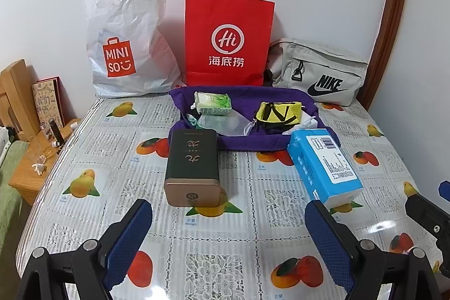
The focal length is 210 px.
### Horizontally in the photo, is the path from the green tissue pack located at (213, 103) to the white MINISO plastic bag located at (128, 46) to the right or to the left?
Left.

### In image coordinates, is the dark green tin located at (193, 166) located right or left of the yellow-and-black pouch located at (277, 113)?
Left.

### To get to the dark green tin located at (193, 166), which way along the depth axis does the red paper bag located at (229, 43) move, closer to the camera or farther from it?
Closer.

